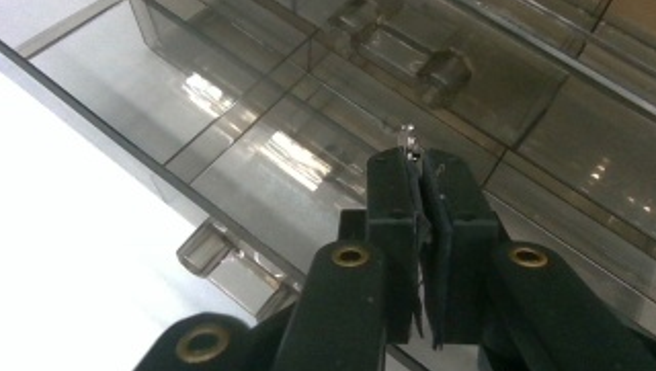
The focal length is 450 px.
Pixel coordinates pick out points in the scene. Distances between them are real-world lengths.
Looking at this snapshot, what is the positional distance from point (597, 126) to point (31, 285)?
17.7 centimetres

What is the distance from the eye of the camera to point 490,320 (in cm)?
7.4

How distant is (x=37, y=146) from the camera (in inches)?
7.14

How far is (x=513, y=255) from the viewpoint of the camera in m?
0.070

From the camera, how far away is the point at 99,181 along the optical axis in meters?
0.177

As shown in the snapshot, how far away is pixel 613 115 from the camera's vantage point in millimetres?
86

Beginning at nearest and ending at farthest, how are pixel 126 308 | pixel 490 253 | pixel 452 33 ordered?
pixel 490 253
pixel 452 33
pixel 126 308

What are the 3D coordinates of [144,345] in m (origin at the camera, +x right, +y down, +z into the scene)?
(-0.059, 0.052, 0.153)

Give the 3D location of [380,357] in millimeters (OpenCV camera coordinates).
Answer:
(6, 21, 54)

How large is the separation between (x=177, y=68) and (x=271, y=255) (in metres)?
0.131

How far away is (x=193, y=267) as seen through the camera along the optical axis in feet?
0.373

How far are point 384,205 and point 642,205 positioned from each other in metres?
0.065

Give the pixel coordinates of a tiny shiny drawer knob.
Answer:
(406, 138)

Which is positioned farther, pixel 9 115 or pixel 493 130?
pixel 9 115

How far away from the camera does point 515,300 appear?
0.199 feet

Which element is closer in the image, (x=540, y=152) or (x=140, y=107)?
(x=540, y=152)

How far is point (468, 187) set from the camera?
0.277 ft

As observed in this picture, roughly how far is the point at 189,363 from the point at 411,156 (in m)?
0.068
